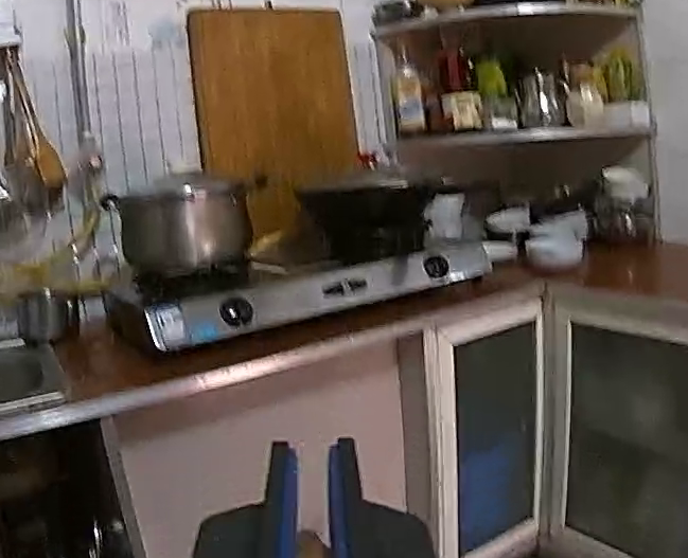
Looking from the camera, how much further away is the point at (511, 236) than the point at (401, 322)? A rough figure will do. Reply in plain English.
60 cm behind.
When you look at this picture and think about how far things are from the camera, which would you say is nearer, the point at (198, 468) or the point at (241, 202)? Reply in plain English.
It looks like the point at (198, 468) is nearer.
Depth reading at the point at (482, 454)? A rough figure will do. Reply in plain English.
Roughly 131 cm.
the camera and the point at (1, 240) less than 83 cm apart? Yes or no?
no
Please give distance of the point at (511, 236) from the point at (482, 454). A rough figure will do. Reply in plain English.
That's roughly 67 cm.
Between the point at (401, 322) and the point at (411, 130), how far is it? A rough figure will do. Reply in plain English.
~78 cm
